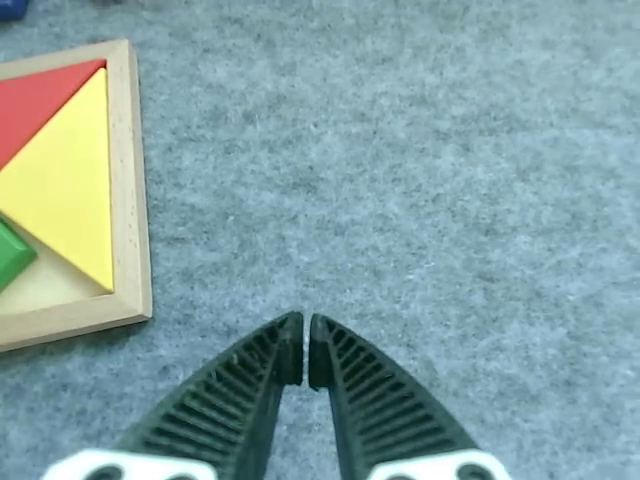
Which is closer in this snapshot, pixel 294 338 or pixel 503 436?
pixel 294 338

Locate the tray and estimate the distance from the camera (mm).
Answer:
[130,180], 169 mm

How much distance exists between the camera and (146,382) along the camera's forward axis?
0.153 metres

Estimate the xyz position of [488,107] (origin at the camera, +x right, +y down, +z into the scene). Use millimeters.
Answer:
(62, -53, 180)

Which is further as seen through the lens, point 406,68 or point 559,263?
point 406,68

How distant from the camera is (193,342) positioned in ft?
0.512

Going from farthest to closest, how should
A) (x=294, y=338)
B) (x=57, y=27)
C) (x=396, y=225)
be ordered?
(x=57, y=27) > (x=396, y=225) > (x=294, y=338)

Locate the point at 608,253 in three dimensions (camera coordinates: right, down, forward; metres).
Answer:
(0.095, 0.004, 0.156)

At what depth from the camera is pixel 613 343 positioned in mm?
146

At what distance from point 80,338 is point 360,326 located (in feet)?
0.323

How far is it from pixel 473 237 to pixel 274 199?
7.5 centimetres

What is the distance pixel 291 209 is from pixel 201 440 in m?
0.100

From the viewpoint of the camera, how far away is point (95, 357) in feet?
0.514

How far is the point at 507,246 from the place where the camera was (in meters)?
0.159

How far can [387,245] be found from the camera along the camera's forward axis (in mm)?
163

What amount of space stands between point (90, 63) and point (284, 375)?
0.519ft

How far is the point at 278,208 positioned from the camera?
170 mm

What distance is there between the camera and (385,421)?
0.088m
